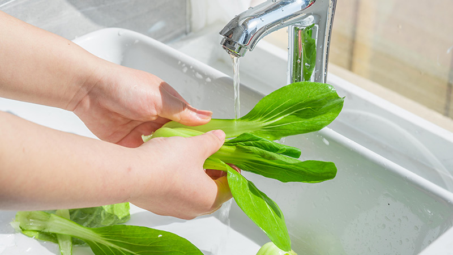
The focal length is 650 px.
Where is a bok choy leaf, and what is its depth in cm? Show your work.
Position in the image: (282, 112)
Edge pixels: (163, 126), (342, 100)
Size in pixels = √((342 − 163)² + (126 − 100)²) = 181 px
Actual size ≈ 17.0 cm
Distance from the camera = focal length × actual size ÷ size in pixels = 650 × 17.0 ÷ 181 = 61.0 cm
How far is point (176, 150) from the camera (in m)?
0.555
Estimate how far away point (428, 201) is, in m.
0.591
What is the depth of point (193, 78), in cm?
75.4
